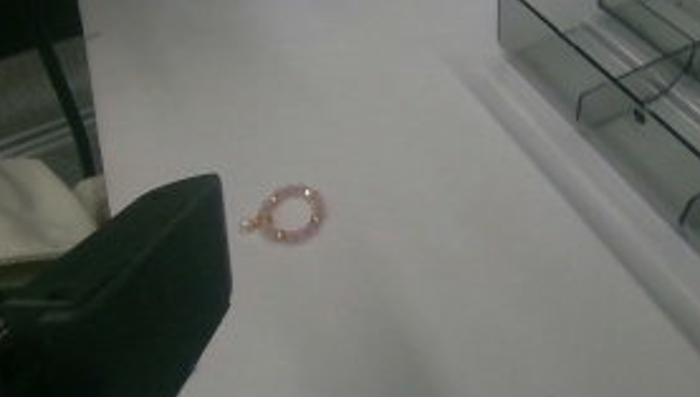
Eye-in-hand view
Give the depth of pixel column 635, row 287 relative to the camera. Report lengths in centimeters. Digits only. 18.6
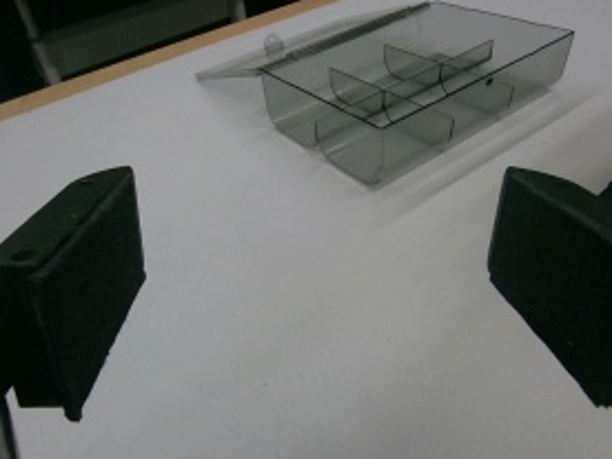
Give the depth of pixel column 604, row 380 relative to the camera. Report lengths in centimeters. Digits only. 8.1
